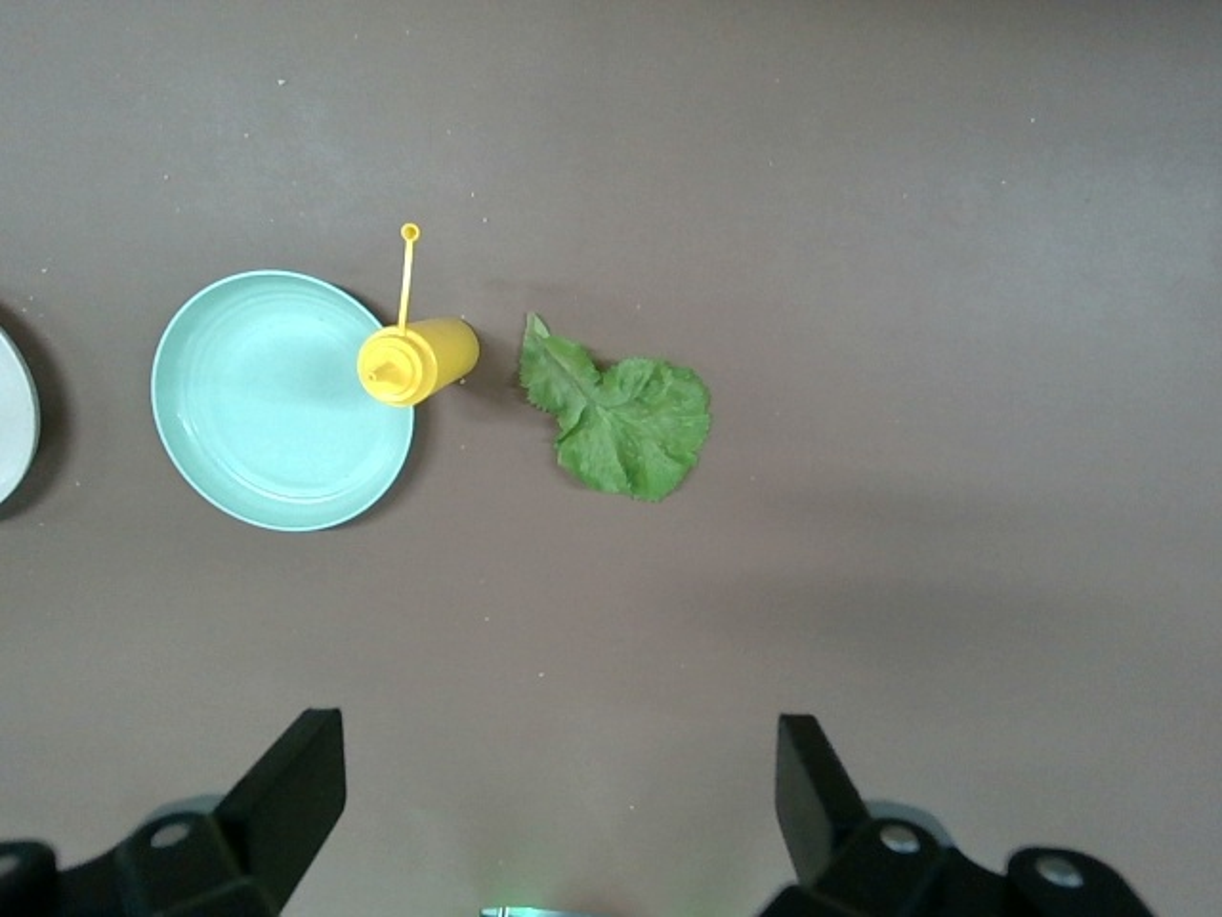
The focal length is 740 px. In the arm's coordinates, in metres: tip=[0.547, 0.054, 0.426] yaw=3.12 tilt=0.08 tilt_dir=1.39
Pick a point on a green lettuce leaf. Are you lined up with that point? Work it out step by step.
Green lettuce leaf: pixel (634, 419)
Going straight down, the gripper lands at: (602, 436)
Gap right in the image ≈ 0.025 m
Gap up in the image ≈ 0.013 m
Image right, in the arm's axes = (cos(yaw), sin(yaw)) = (cos(3.12), sin(3.12)) = (-1.000, 0.022)
Image up, in the arm's axes = (-sin(yaw), cos(yaw)) = (-0.022, -1.000)
Move = gap right * image right + gap up * image up = 0.025 * (-1.000, 0.022) + 0.013 * (-0.022, -1.000) = (-0.025, -0.012) m
New position = tip + move = (0.547, 0.054) + (-0.025, -0.012) = (0.522, 0.042) m
Length of the move = sqrt((-0.025)^2 + (-0.012)^2) = 0.028 m
Lined up (within 0.02 m)? 0.028 >= 0.02, so no
